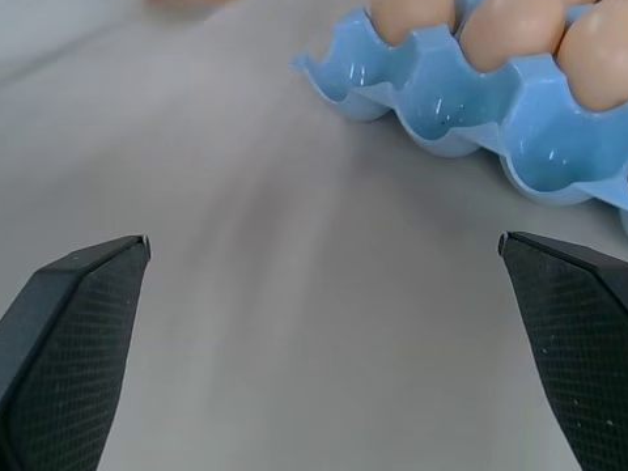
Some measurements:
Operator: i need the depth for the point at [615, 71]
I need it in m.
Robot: 0.194 meters.
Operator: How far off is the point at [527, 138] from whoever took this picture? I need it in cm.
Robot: That's 19.8 centimeters.
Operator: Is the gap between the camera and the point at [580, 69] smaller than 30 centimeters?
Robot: Yes
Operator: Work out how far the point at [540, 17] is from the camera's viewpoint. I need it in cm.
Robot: The camera is 21.1 centimeters from the point at [540, 17].
